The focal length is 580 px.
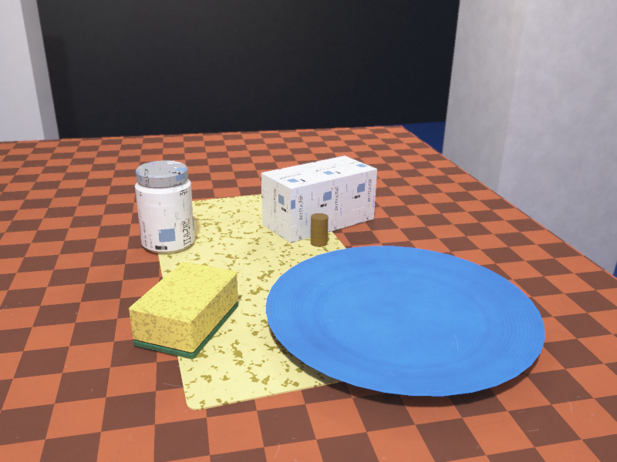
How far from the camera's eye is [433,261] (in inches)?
25.68

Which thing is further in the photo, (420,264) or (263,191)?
(263,191)

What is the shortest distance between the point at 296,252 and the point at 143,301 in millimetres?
226

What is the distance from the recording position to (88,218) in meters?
0.782

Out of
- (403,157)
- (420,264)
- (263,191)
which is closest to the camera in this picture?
(420,264)

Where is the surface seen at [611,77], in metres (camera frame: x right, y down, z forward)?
(1.043, -0.529, 2.008)

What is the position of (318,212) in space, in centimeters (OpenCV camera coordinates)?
(1.3, -2.3, 72.8)

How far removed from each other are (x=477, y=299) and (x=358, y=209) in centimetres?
22.6

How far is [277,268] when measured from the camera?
2.162ft

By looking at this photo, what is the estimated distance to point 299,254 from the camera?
69.1 centimetres

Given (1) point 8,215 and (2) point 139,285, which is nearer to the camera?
(2) point 139,285

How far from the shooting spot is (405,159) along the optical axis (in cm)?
104.6

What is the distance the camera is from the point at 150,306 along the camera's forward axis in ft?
1.660

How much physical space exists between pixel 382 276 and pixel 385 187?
300 mm

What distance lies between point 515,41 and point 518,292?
1566 millimetres

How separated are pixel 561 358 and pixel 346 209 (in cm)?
32.5

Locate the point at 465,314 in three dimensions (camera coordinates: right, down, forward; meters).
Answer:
(0.153, 0.082, 0.570)

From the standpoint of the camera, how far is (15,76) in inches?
83.48

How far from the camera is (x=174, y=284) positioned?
54.2cm

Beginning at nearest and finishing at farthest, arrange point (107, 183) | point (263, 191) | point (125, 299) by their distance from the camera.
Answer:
point (125, 299), point (263, 191), point (107, 183)

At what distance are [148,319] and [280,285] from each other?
0.144 m

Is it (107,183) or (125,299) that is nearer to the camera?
(125,299)

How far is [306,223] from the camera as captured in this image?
2.368ft
